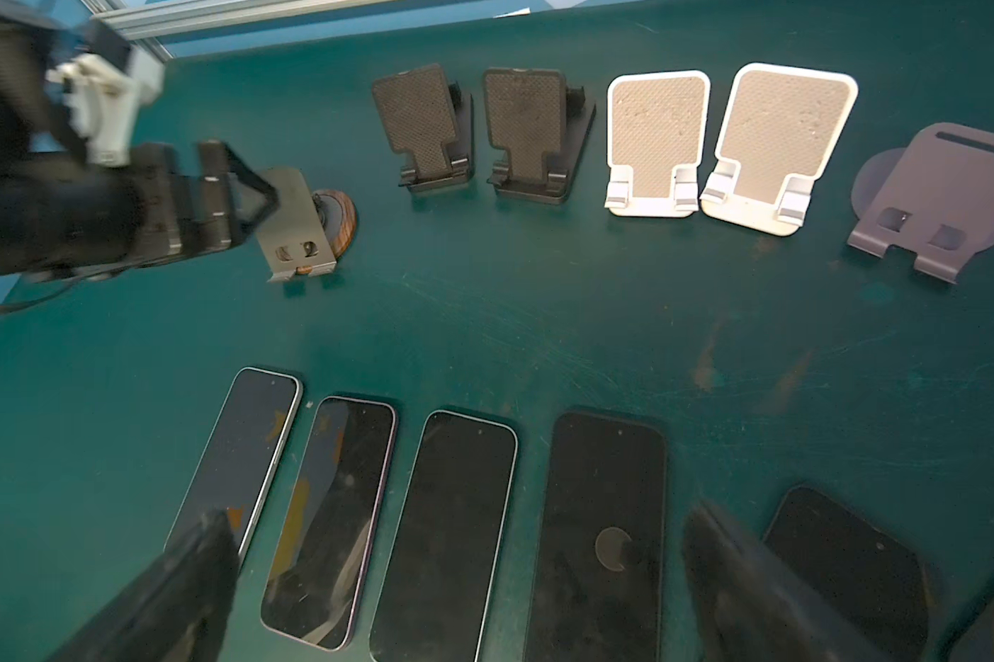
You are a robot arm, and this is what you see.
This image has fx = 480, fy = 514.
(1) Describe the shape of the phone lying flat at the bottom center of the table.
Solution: It is a flat, elongated rectangle with rounded corners.
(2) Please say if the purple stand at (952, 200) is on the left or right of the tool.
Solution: right
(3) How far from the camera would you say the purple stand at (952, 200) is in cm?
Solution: 29.2
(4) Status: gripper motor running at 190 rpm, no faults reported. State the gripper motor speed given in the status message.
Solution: 190 rpm
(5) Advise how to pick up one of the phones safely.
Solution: Grip it gently by its side edges.
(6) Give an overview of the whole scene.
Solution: A green work surface holds a row of small device stands toward the back and several phones lying face up toward the front. A dark robotic arm reaches in from the left near a metallic stand. Blurry gripper fingers appear along the bottom edge.
